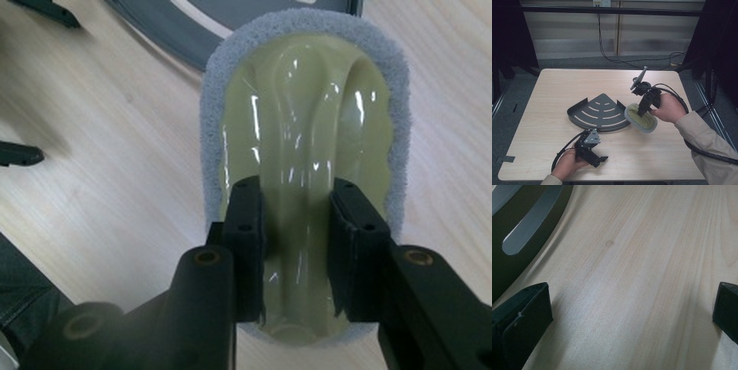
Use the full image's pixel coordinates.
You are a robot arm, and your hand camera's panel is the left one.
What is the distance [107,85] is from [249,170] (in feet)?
0.58

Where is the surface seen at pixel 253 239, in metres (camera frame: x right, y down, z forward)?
(0.002, 0.012, 0.076)

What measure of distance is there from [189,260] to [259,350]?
230 millimetres

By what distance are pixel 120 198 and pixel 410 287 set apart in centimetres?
23.4

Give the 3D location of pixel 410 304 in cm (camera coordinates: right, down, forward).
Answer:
(3.1, 2.2, 6.1)

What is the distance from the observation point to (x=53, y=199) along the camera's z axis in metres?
0.27

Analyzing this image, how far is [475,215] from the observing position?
0.750ft

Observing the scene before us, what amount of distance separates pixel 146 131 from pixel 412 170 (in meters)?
0.19

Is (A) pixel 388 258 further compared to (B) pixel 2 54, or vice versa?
(B) pixel 2 54

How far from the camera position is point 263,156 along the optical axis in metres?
0.10

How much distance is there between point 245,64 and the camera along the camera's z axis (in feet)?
0.35

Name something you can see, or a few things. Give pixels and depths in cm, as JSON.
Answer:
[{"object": "scrubbing sponge", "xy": [303, 145], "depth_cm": 9.4}]

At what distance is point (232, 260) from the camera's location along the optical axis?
71 mm

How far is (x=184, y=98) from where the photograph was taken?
0.785 feet

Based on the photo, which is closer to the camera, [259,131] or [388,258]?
[388,258]

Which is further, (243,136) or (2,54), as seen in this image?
(2,54)

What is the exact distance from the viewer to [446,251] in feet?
0.77

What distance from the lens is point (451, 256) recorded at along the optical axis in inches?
9.29
